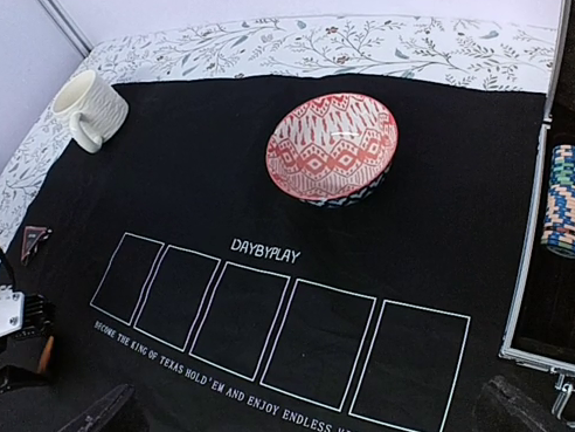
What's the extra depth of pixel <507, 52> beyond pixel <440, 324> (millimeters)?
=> 108 mm
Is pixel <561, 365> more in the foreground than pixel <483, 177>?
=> Yep
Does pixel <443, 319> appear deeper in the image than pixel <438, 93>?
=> Nope
